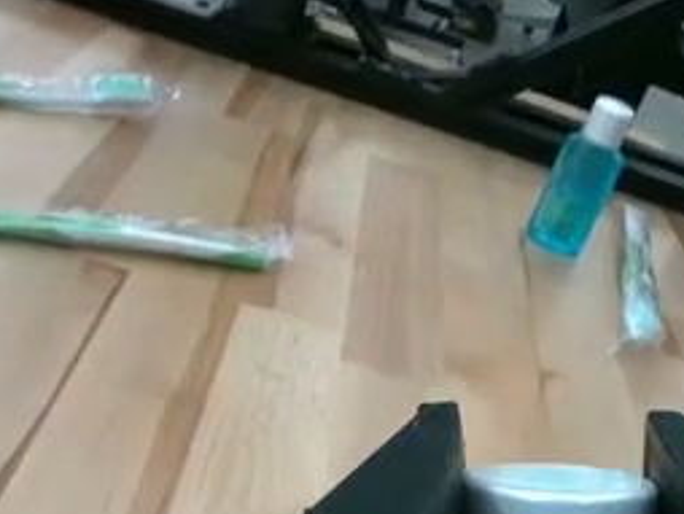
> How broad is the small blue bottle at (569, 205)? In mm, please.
36 mm
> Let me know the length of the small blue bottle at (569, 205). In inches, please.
3.6 in
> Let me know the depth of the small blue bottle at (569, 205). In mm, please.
492 mm
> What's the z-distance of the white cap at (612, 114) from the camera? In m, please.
0.469 m
